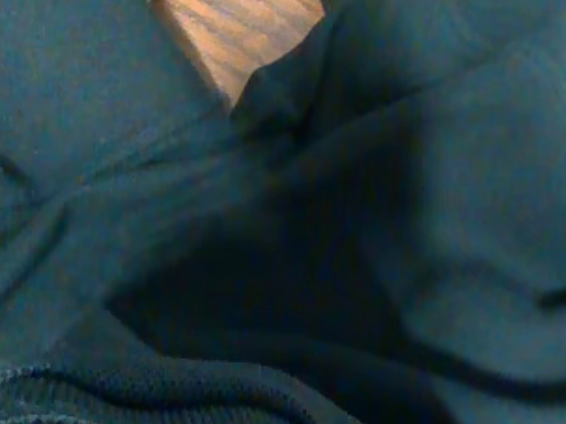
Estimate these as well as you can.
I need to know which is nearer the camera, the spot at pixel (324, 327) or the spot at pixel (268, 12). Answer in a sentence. Between the spot at pixel (324, 327) and the spot at pixel (268, 12), the one closer to the camera is the spot at pixel (324, 327).
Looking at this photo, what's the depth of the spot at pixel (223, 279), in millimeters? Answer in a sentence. Measured from the camera, the spot at pixel (223, 279) is 198 millimetres away.
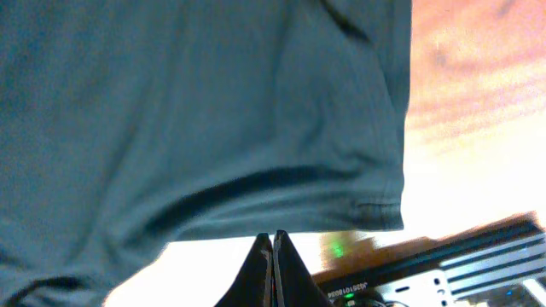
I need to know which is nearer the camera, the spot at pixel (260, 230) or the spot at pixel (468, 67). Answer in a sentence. Between the spot at pixel (260, 230) and the spot at pixel (468, 67), the one closer to the camera is the spot at pixel (468, 67).
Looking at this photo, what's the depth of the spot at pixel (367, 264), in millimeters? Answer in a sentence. Measured from the camera, the spot at pixel (367, 264) is 315 millimetres away.
